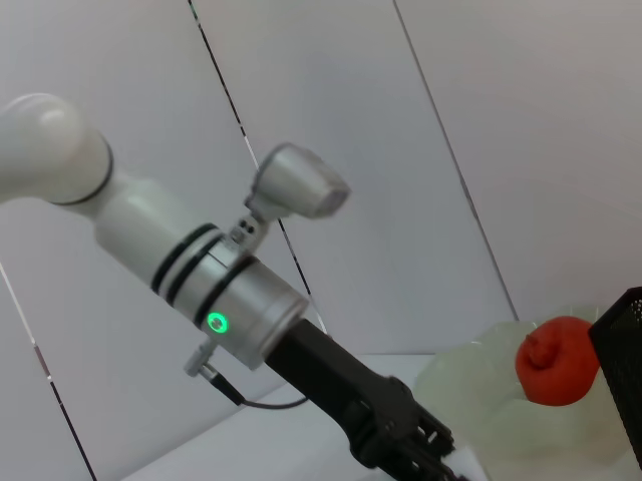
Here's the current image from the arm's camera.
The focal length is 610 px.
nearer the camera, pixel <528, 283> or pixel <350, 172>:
Pixel <528, 283>
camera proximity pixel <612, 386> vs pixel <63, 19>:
Pixel <612, 386>
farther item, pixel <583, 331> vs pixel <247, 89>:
Pixel <247, 89>
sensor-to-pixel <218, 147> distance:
99.2cm
